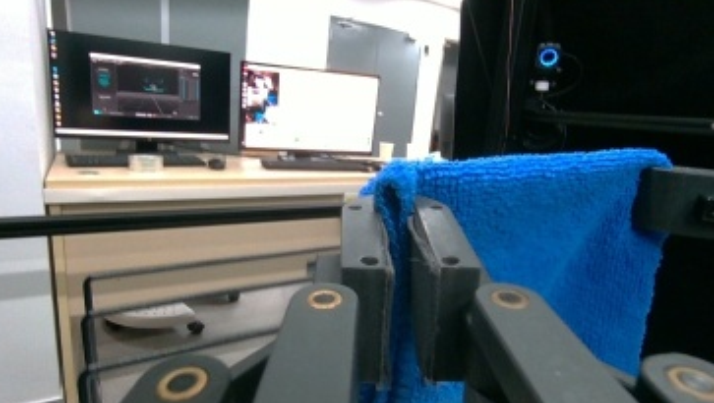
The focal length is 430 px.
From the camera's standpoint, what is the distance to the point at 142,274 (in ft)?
4.272

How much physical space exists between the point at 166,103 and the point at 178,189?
508mm

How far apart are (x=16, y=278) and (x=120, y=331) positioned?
0.690 m

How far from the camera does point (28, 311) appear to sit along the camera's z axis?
3.779ft

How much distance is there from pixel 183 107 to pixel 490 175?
1.722 meters

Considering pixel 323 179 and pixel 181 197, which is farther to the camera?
pixel 323 179

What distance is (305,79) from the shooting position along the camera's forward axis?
1810 millimetres

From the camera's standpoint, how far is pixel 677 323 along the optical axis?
1.251m

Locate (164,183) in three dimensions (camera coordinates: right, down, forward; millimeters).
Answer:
(-581, -53, 1272)

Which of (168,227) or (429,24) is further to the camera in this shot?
(429,24)

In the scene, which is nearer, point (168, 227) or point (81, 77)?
point (168, 227)

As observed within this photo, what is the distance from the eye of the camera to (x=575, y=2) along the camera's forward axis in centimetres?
142.6

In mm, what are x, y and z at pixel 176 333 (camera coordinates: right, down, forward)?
(-762, 554, 1764)

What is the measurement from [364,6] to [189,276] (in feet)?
13.076

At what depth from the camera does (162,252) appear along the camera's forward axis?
1.348m

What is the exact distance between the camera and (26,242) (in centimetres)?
111.7

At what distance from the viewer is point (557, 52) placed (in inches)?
56.98
